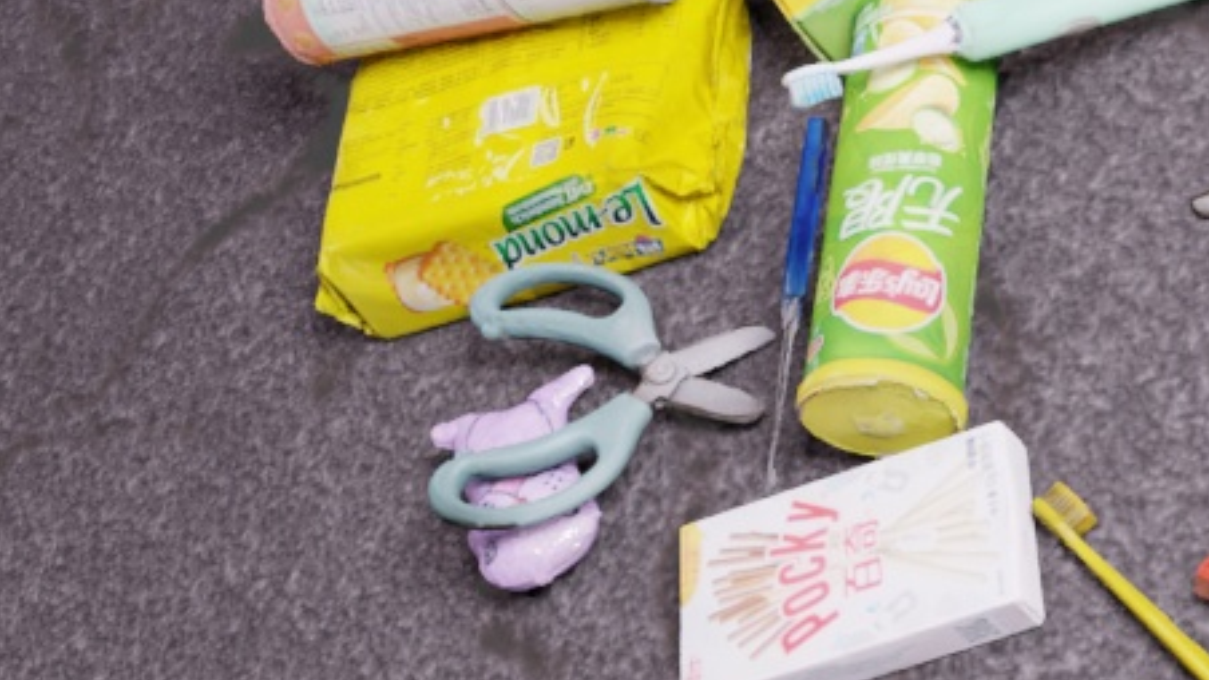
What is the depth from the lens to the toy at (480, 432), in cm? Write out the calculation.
Opposite edges: (540, 386), (539, 590)
Real size across the view ≈ 9.3 cm
Apparent size = √((540 - 539)² + (590 - 386)²) = 204 px
Focal length ≈ 2450 px
Depth = focal length · real size / apparent size = 2450 · 9.3 / 204 = 111.7 cm
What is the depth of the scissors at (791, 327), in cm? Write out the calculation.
Opposite edges: (822, 116), (765, 494)
Real size across the view ≈ 16.5 cm
Apparent size = √((822 - 765)² + (494 - 116)²) = 382 px
Depth = focal length · real size / apparent size = 2450 · 16.5 / 382 = 105.8 cm
